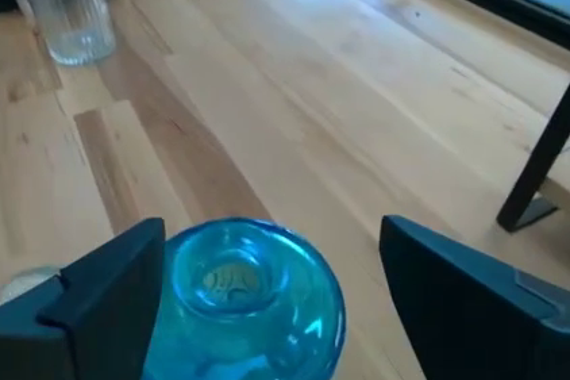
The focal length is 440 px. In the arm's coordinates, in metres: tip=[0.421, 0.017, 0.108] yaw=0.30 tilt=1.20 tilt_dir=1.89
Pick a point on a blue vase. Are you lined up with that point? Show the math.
Blue vase: pixel (246, 344)
Going straight down, the gripper lands at: (277, 300)
Offset right in the image ≈ -0.010 m
Offset up in the image ≈ -0.012 m
Image right, in the arm's axes = (cos(yaw), sin(yaw)) = (cos(0.30), sin(0.30)) = (0.955, 0.296)
Image up, in the arm's axes = (-sin(yaw), cos(yaw)) = (-0.296, 0.955)
Move = offset right × image right + offset up × image up = -0.010 × (0.955, 0.296) + (-0.012) × (-0.296, 0.955) = (-0.006, -0.014) m
Target = tip + move = (0.421, 0.017) + (-0.006, -0.014) = (0.415, 0.003) m
Distance to move = √((-0.006)² + (-0.014)²) = 0.015 m
Lined up (within 0.02 m)? 0.015 < 0.02, so yes
